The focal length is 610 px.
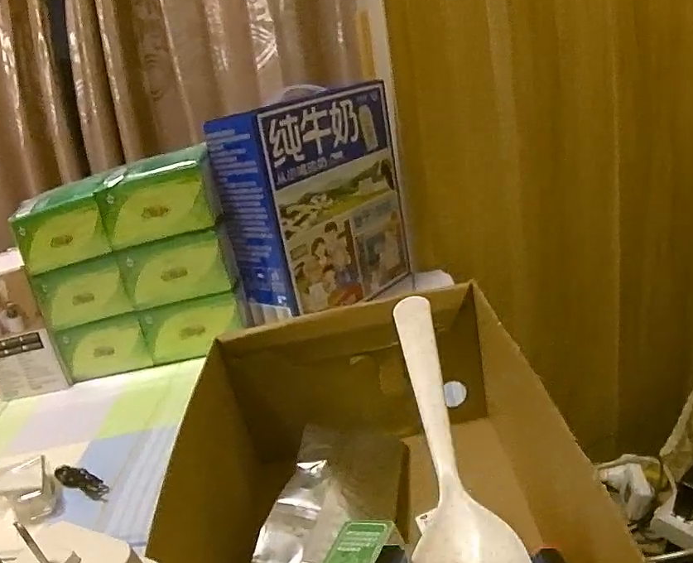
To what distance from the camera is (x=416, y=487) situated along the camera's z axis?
461mm

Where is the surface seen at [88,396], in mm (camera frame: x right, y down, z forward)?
(-341, 132, 752)

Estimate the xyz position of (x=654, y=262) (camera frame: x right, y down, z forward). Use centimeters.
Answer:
(46.9, -4.5, 87.9)

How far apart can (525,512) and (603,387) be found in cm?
62.2

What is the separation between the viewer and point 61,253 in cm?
71.8

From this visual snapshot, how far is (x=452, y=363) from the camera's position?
0.504 meters

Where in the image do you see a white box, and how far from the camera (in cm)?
[12,331], 75.9 cm

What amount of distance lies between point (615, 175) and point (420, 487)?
23.25 inches

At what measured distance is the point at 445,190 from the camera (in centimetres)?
83.5

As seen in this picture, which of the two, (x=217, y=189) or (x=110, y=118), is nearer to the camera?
(x=217, y=189)

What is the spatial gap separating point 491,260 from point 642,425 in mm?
435

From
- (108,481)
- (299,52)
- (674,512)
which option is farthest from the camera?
(299,52)

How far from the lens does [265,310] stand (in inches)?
29.78

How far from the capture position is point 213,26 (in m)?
1.539

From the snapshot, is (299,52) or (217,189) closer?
(217,189)

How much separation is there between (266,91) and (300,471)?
1329mm

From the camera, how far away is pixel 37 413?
741 millimetres

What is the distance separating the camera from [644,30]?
2.487ft
